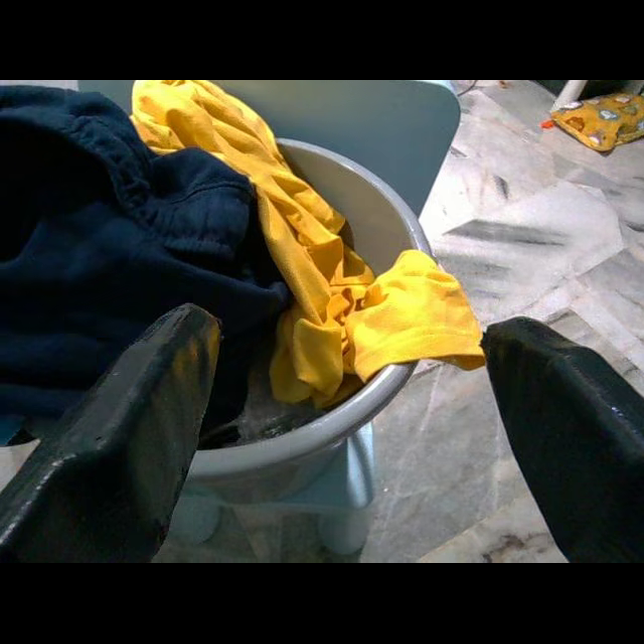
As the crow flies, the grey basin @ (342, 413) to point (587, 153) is 157.8 centimetres.
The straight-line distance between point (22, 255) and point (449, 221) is 113.5 centimetres.
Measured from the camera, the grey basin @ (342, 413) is 23.2 centimetres away.
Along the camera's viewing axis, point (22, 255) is 18.7 centimetres out.
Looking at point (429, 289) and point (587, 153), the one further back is point (587, 153).
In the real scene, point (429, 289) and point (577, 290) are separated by 97.9 centimetres, point to point.
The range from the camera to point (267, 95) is 38.1 centimetres.
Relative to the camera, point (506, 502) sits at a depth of 75.9 centimetres.
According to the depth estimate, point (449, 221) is 117.5 centimetres from the camera.
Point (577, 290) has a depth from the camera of 104.8 centimetres.
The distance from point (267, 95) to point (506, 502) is 77.4 centimetres.
